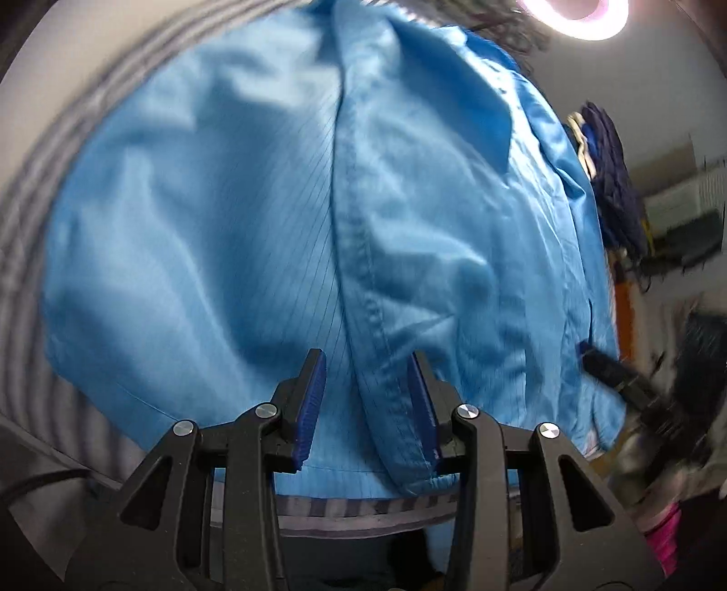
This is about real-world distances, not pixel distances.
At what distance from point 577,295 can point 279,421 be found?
1.329ft

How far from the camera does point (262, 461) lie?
0.180 feet

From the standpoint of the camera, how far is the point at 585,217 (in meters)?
0.391

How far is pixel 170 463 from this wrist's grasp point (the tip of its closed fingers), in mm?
96

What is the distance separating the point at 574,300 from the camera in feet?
0.998

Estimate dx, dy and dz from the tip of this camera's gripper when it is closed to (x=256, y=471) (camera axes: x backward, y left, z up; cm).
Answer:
(8.0, 2.4, -0.6)

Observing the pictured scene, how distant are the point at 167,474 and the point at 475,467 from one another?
79mm

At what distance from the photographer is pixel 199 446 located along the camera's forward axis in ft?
0.190

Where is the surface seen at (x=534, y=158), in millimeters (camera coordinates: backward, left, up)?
(-364, -281, 218)

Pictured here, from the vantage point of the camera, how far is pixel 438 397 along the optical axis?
0.087 meters

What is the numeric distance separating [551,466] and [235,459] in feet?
0.263

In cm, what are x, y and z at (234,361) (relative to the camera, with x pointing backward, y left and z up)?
(-10.7, 5.5, -3.0)

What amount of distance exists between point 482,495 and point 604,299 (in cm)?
55.0

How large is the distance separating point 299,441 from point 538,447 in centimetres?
6.8

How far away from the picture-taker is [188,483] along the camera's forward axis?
0.147ft

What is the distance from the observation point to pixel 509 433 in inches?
2.76

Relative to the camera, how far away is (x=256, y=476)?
0.161 ft

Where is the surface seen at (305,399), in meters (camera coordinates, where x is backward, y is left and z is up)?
(-0.079, 0.018, -0.033)

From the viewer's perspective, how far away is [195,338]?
0.098 m

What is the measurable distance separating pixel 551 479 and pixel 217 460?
89 mm
